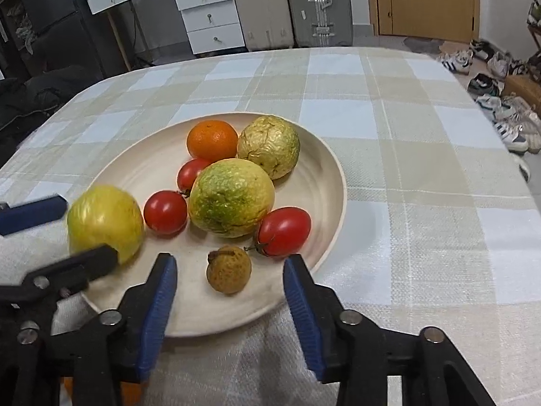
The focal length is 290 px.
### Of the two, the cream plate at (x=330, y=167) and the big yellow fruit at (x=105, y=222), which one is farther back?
The cream plate is further away.

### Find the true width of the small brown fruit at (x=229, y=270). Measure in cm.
2 centimeters, roughly.

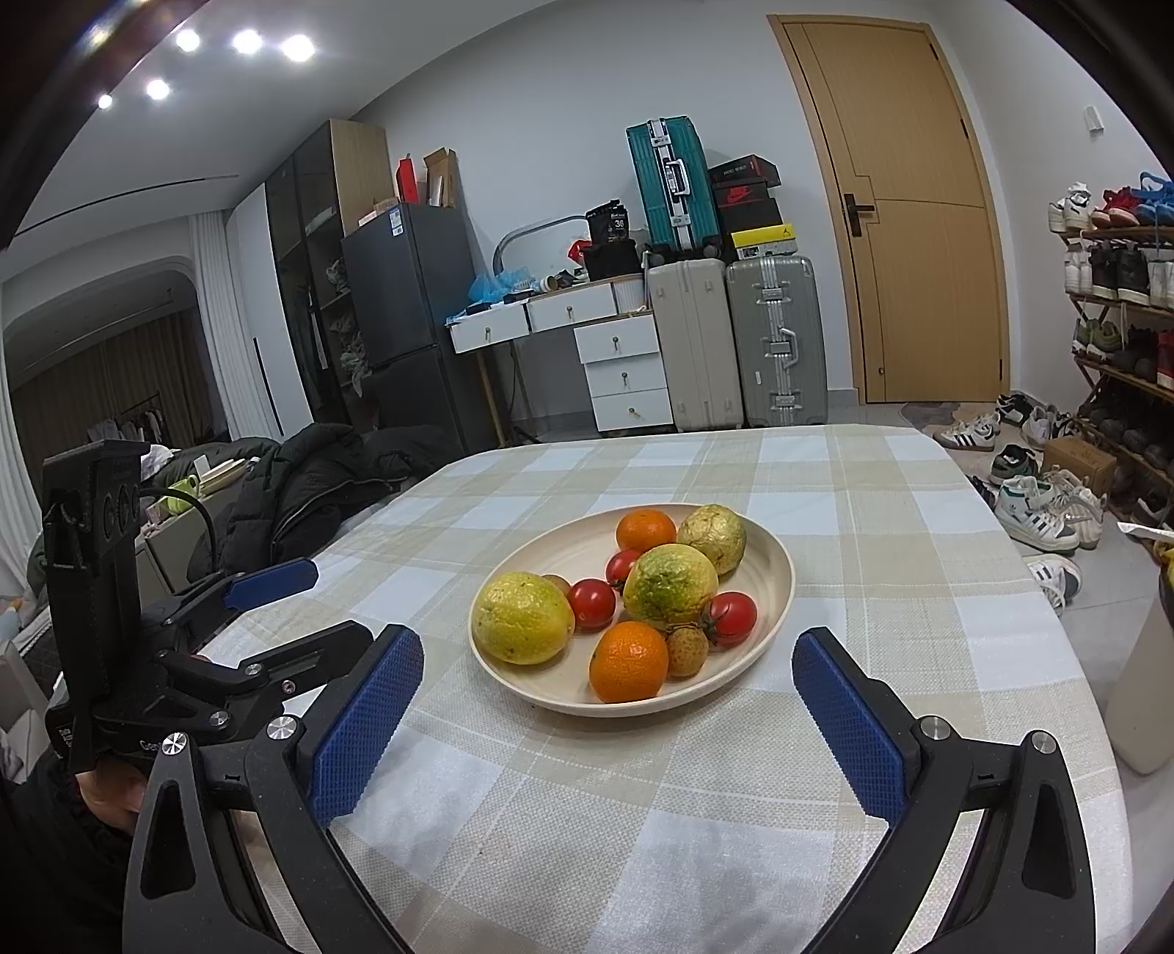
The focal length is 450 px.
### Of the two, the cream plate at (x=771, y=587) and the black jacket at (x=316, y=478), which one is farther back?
The black jacket is further away.

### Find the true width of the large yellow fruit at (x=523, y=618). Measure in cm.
6 centimeters, roughly.

